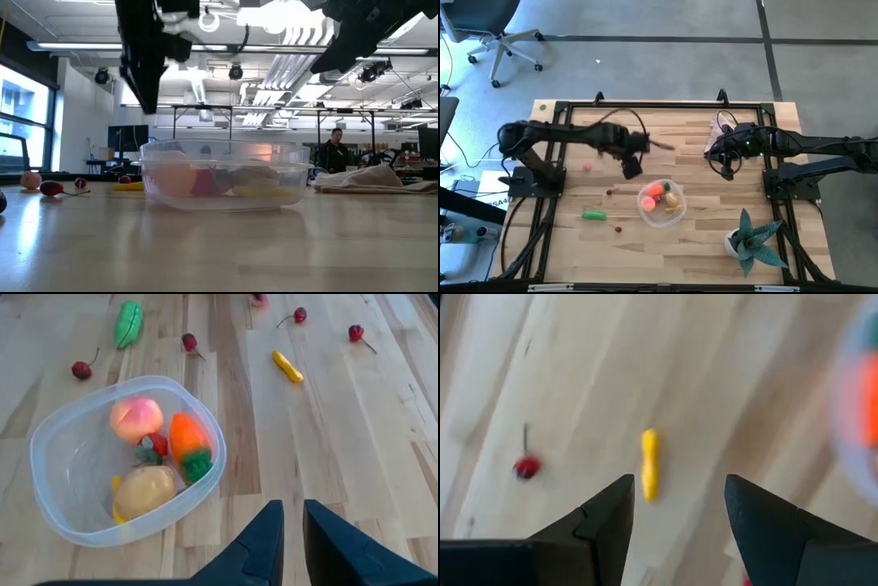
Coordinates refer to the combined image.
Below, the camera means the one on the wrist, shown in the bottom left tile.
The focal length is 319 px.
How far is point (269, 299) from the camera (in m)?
0.531
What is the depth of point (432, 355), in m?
0.456
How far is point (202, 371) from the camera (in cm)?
43.4
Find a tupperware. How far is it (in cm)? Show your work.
Pixel: (125, 458)
Edges: (35, 498), (218, 425)
Span in pixels = √((218 − 35)² + (498 − 425)²) = 197 px
Physical span ≈ 20.0 cm
Depth = focal length × physical span ÷ span in pixels = 319 × 20.0 ÷ 197 = 32.4 cm
